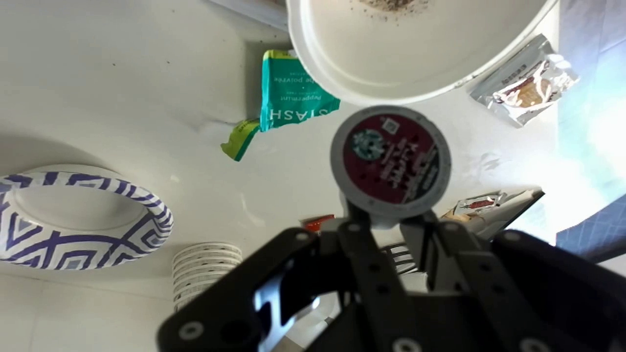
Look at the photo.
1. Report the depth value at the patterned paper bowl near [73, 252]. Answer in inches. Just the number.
13.7
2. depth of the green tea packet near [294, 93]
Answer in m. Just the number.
0.273
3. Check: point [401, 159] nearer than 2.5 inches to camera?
no
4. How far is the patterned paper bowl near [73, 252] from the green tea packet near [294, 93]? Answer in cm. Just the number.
26.9
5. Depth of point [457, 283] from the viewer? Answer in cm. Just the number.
10.0
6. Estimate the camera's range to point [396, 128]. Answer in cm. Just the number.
14.3
